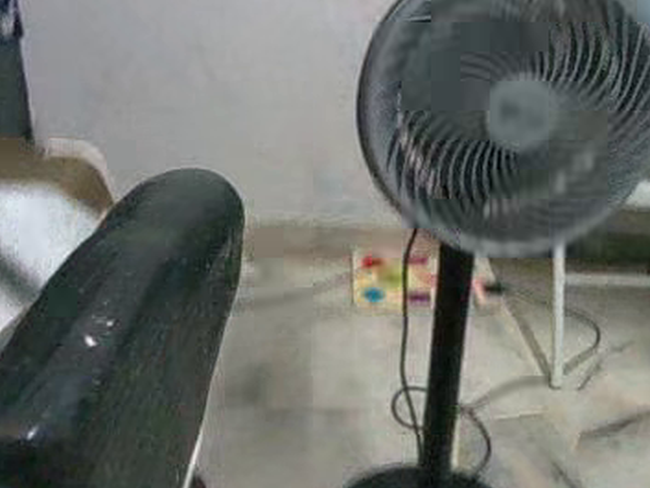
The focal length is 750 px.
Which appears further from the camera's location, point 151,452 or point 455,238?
point 455,238

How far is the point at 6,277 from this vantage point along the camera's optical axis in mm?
298

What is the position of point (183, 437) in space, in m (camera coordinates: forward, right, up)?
(0.087, -0.015, -0.021)

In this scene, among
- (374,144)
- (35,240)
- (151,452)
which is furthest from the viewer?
(374,144)

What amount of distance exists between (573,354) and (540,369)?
3.33 inches

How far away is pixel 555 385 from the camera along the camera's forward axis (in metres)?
1.285

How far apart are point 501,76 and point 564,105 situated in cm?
6.1

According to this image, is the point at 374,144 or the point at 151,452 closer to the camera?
the point at 151,452

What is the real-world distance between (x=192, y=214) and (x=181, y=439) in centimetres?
2.4

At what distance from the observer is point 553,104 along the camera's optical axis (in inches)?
23.49

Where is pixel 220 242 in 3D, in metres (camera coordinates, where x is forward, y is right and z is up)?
(0.092, -0.012, 0.000)

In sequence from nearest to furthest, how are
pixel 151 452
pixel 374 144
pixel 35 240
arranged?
pixel 151 452, pixel 35 240, pixel 374 144

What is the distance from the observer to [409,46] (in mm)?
583

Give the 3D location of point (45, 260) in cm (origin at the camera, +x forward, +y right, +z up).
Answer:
(30.8, -10.7, -0.5)

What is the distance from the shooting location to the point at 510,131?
0.602 meters

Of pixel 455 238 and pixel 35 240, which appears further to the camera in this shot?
pixel 455 238

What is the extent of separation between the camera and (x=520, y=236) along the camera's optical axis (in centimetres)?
63.9

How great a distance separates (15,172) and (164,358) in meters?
0.355

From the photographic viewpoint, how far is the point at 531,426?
1215mm

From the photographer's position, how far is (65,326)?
2.59 inches

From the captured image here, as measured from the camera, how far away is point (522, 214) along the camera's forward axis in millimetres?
641

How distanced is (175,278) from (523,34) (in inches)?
22.27

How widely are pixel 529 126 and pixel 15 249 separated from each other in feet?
1.389
